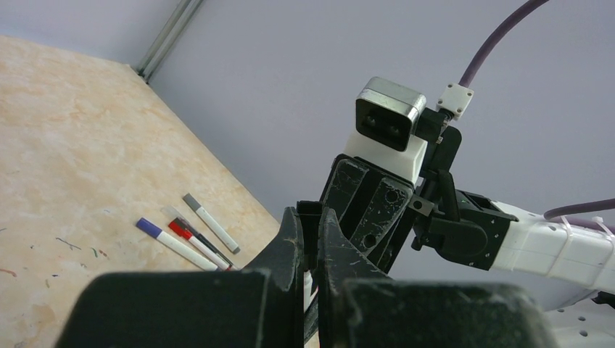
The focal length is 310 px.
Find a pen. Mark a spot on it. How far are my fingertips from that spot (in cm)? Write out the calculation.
Where the fingertips would meet: at (312, 214), depth ≈ 14.9 cm
Pen: at (195, 206), depth ≈ 49.2 cm
Forward = object depth - fingertip depth = 49.2 - 14.9 = 34.3 cm
Right of the fingertips ≈ -18.4 cm
Down from the fingertips ≈ 3.1 cm
Distance = √(forward² + right² + down²) = √(34.3² + (-18.4)² + 3.1²) = 39.0 cm
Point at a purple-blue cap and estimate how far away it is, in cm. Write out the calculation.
Position in the image: (146, 226)
Edges: (138, 221), (159, 234)
Apparent span = √((159 - 138)² + (234 - 221)²) = 25 px
True span ≈ 3.0 cm
Distance = focal length × true span / apparent span = 310 × 3.0 / 25 = 37.2 cm
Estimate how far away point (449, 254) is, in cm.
28.8
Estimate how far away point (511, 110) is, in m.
0.59
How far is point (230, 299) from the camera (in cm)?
3.2
